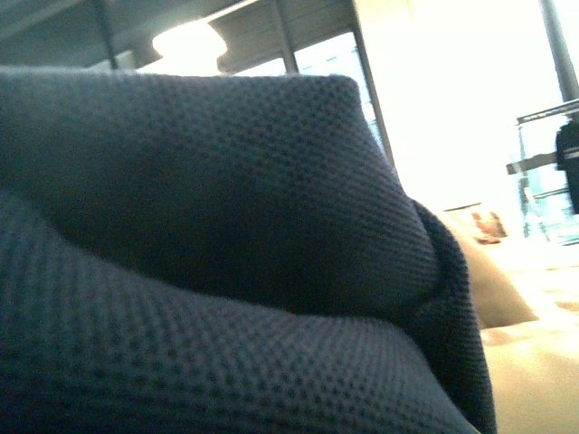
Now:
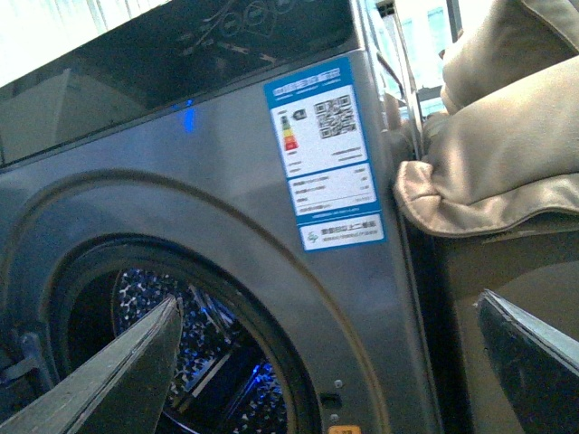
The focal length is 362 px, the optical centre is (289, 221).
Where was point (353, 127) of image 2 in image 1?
out of view
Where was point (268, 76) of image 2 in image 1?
out of view
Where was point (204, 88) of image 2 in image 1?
out of view
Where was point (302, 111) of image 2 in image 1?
out of view
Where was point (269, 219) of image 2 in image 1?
out of view
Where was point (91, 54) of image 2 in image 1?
out of view
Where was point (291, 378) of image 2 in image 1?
out of view
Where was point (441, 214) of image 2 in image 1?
out of view
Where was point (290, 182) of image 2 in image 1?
out of view
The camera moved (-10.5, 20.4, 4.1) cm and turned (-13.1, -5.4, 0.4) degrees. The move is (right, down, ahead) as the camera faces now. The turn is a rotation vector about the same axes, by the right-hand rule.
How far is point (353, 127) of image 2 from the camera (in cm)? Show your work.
In image 1: out of view, so can't triangulate
Depth ≈ 24.7 cm
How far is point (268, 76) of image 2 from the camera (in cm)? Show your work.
In image 1: out of view, so can't triangulate
Depth ≈ 25.7 cm
